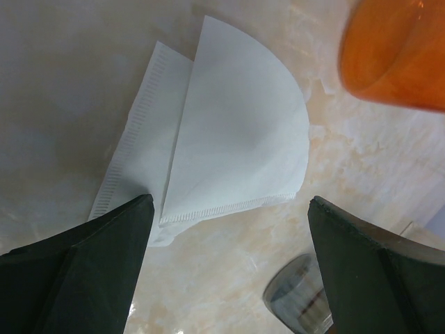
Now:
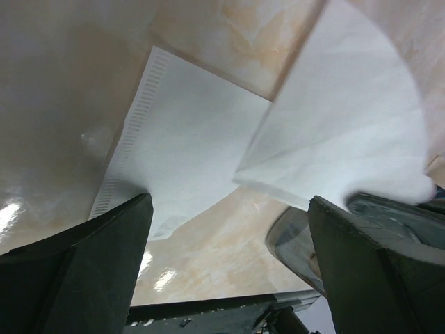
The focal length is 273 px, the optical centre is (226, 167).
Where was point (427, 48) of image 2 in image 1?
[390, 144]
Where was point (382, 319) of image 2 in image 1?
on the gripper
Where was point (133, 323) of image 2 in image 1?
out of view
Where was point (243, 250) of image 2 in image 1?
[244, 304]
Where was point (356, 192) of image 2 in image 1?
hidden
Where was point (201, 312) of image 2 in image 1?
out of view
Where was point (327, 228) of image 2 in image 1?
on the gripper
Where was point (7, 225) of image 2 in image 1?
hidden
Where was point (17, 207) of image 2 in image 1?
hidden
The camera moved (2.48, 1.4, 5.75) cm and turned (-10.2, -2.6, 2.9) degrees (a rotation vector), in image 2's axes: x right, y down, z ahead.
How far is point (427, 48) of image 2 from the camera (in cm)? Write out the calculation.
Same point in image 1: (390, 144)
Lens distortion: small
Corrected for the turn = (390, 144) rotated by (10.2, 2.6, -2.9) degrees = (411, 83)
Parallax in y = 83 − 48 = 35 px
Pixels from centre = 83 − 167 = -84 px
Depth = (focal length × move down − pixels from centre × move ahead) / parallax = (273 × 1.4 − (-84) × 5.75) / 35 = (382.2 − (-483)) / 35 = 865.2 / 35 = 24.7 cm
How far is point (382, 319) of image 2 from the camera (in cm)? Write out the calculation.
Same point in image 1: it moves with the camera, so can't triangulate
Depth by eye ≈ 7.7 cm
